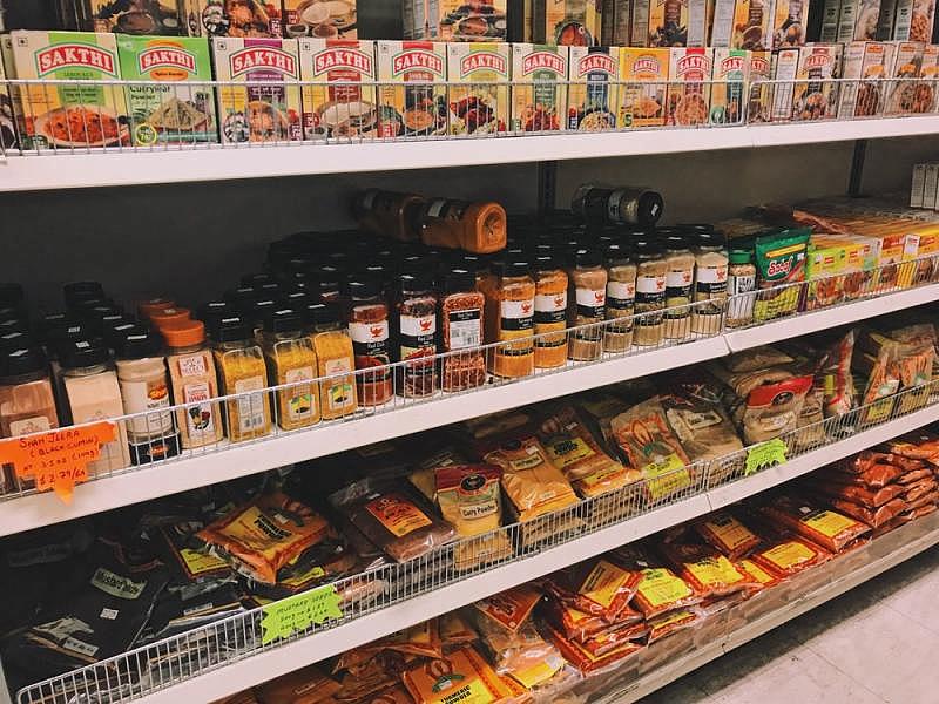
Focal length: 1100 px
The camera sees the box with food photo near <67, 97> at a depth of 3.6 feet.
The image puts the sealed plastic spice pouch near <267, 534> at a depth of 4.6 feet.
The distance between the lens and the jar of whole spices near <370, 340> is 4.3 feet.
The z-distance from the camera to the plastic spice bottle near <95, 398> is 3.7 feet.
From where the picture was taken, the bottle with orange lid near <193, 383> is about 3.9 feet away.
